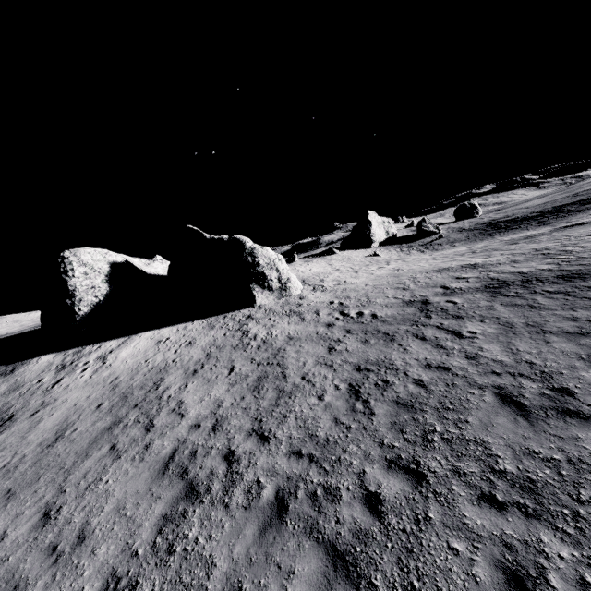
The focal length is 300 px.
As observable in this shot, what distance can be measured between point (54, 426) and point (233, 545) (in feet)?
36.2

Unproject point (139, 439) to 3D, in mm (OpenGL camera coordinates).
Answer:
(-5245, -4840, -9961)

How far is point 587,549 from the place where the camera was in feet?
13.3

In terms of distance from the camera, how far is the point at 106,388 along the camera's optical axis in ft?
48.0

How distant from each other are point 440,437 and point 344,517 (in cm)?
279

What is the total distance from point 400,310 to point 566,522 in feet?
36.9

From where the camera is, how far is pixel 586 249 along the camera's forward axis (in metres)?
16.6

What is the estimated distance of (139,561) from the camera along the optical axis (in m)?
5.81

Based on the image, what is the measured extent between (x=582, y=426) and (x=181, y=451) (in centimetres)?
979

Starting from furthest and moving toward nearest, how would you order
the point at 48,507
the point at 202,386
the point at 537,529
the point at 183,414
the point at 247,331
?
the point at 247,331, the point at 202,386, the point at 183,414, the point at 48,507, the point at 537,529

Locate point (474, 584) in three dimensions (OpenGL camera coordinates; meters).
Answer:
(2.45, -3.98, -4.06)

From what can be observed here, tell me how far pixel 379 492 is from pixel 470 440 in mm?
2323

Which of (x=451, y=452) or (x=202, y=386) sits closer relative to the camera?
(x=451, y=452)

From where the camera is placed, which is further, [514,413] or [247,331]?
[247,331]

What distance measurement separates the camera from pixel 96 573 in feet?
19.1

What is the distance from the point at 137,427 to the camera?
35.1 feet

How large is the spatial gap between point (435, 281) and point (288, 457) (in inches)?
619

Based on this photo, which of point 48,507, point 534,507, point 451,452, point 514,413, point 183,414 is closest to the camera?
point 534,507

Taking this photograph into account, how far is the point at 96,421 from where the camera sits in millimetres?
11828

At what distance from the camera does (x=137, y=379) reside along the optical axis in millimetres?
14805

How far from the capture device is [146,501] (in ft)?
23.8

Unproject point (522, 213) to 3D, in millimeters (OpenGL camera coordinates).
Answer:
(39366, 14191, -51312)

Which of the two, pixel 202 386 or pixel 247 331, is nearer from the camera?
pixel 202 386
